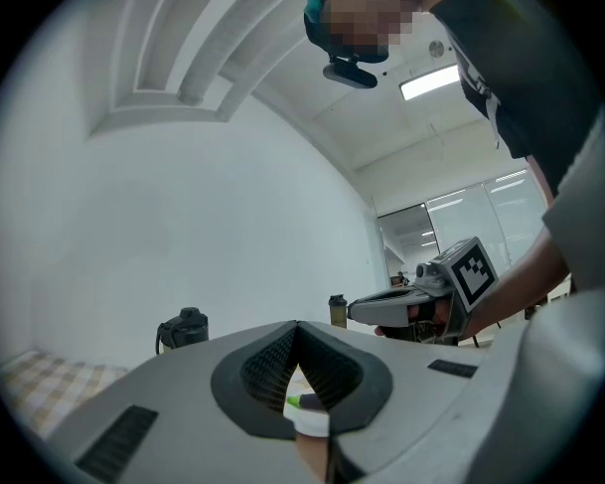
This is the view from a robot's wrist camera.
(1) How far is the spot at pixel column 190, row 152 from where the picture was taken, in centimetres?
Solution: 49.2 centimetres
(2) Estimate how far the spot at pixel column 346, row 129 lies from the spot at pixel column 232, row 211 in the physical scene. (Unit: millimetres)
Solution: 2486 millimetres
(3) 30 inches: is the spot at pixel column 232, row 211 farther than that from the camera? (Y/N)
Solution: N
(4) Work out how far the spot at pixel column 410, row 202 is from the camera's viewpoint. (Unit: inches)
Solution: 95.7 inches
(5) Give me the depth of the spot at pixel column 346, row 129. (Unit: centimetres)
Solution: 208.4 centimetres
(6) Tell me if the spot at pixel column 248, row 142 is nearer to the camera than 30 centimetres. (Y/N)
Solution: N
